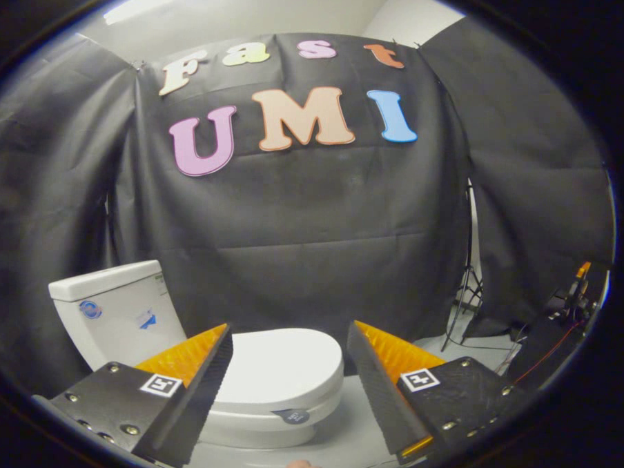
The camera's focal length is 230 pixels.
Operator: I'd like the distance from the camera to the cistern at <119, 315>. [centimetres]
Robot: 33.3
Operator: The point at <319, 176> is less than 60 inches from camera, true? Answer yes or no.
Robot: Yes.
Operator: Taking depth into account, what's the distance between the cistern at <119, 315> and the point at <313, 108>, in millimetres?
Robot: 984
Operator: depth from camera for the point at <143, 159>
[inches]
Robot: 28.9
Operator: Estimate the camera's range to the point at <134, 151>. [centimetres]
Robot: 70.1
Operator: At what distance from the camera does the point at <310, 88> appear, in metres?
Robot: 0.758
